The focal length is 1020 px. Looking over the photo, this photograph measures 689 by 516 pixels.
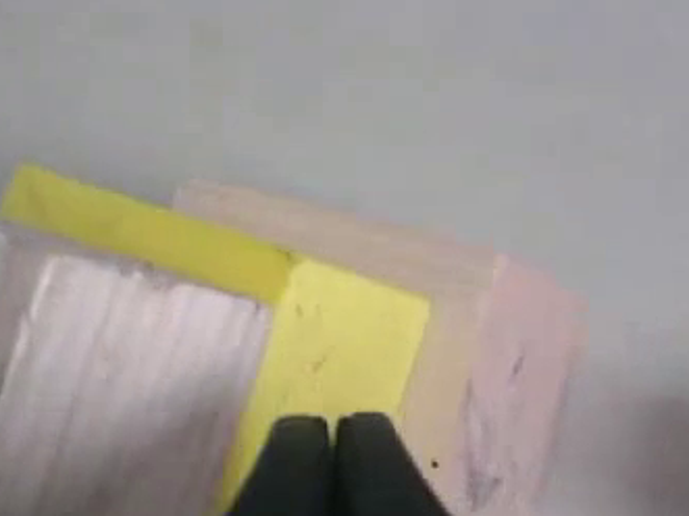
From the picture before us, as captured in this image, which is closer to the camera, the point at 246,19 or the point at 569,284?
the point at 569,284

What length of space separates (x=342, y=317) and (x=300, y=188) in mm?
147

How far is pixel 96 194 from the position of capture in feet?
0.57

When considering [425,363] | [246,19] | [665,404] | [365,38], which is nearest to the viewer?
[425,363]

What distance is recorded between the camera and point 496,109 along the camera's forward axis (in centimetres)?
29.2

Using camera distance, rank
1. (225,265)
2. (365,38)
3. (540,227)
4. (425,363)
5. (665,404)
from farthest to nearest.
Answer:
(365,38) → (540,227) → (665,404) → (425,363) → (225,265)

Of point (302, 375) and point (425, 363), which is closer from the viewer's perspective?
point (302, 375)

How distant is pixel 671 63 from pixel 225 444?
0.580 feet

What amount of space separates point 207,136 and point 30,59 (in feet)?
0.29

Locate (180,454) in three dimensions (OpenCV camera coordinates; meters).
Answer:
(-0.023, 0.027, 0.144)

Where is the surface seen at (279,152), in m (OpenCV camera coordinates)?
(-0.020, -0.033, 0.322)

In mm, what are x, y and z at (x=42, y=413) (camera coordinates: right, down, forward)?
(-35, 18, 119)

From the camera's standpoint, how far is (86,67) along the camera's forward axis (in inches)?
14.34

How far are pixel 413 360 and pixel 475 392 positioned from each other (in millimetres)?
14

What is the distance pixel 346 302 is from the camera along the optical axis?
17.2cm

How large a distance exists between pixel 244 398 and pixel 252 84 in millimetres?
192

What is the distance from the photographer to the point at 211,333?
0.475 ft

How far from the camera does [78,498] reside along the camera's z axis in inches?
5.01

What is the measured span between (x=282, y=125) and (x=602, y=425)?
0.13 meters

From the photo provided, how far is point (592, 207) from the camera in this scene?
27.5 cm

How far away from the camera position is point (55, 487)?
0.12 metres

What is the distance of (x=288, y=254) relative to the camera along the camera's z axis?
156 millimetres

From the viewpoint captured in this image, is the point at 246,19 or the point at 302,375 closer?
the point at 302,375
